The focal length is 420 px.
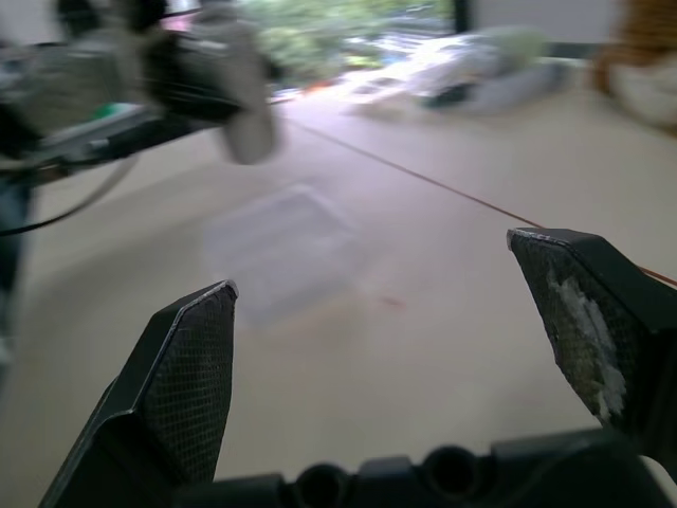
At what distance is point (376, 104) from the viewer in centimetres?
64.9

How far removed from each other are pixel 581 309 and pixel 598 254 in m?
0.010

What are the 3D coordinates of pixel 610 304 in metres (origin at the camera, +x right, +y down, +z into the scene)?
(0.043, 0.008, 0.063)

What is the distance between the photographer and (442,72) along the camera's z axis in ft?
1.799

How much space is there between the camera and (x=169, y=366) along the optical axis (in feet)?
0.223

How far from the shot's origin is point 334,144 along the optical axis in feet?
1.804

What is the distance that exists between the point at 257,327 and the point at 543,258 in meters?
0.209

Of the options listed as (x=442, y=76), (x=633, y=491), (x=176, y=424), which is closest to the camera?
(x=633, y=491)

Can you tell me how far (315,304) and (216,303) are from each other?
18.9 cm

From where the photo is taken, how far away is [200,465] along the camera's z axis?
0.070 m

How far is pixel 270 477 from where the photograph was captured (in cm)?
5.6

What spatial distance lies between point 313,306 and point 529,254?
19.7cm

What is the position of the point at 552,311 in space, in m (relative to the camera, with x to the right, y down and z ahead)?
(0.044, 0.012, 0.082)

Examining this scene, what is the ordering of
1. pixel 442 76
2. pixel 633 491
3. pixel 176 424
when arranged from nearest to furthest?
pixel 633 491, pixel 176 424, pixel 442 76

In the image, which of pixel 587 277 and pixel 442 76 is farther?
pixel 442 76

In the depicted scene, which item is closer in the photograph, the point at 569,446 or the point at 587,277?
the point at 569,446

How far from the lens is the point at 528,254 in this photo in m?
0.093

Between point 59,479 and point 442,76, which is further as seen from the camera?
point 442,76

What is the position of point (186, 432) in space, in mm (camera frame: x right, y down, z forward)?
(-24, 30, 68)

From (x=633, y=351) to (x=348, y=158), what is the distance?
0.462 m

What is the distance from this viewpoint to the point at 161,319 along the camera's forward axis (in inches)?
3.07

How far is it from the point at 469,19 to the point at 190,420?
858 millimetres

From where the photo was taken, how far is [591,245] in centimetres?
7.4
